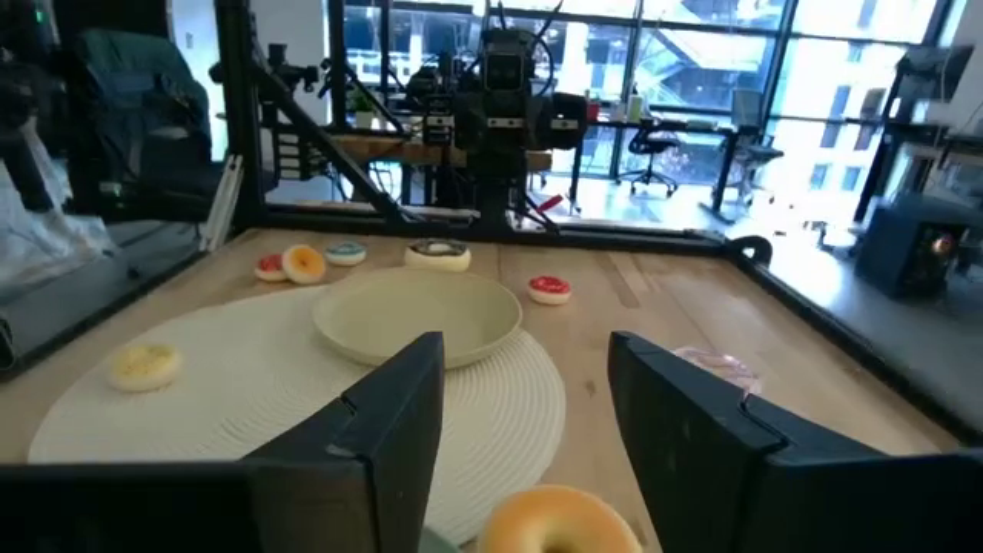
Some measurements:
How wide is the orange donut at <304, 266> where the fingers would close on it? roughly 0.047 metres
Based on this photo, what's the distance between the orange donut at <304, 266> and the beige plate at <390, 304>? Roughly 0.126 metres.
At what distance from the camera does the beige plate at <390, 304> appear? Close to 0.523 metres.
